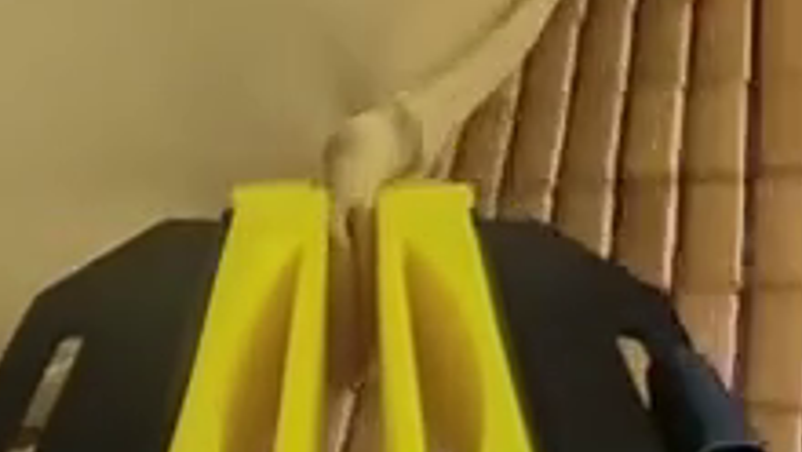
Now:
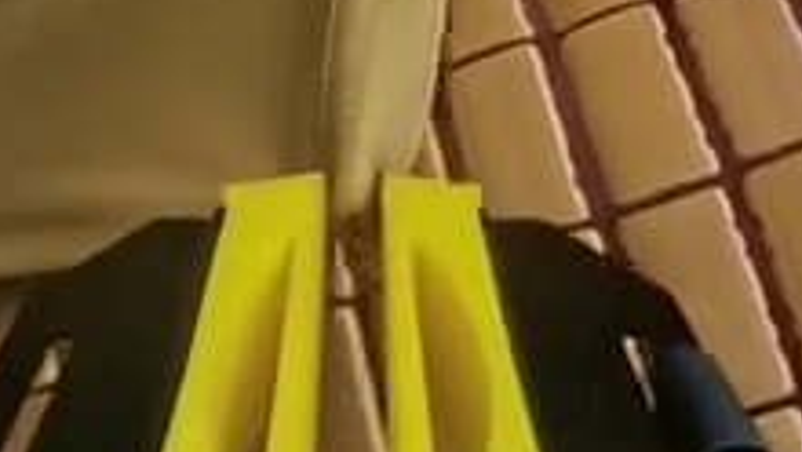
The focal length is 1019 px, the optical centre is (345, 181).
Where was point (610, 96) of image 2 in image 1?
out of view
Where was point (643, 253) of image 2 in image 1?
out of view
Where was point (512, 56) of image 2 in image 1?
out of view
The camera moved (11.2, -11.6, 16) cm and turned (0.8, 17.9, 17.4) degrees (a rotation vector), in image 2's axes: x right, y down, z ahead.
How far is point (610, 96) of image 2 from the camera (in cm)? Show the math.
Same point in image 1: out of view, so can't triangulate
Depth ≈ 19.6 cm
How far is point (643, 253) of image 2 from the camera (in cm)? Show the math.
Same point in image 1: out of view, so can't triangulate
Depth ≈ 18.6 cm
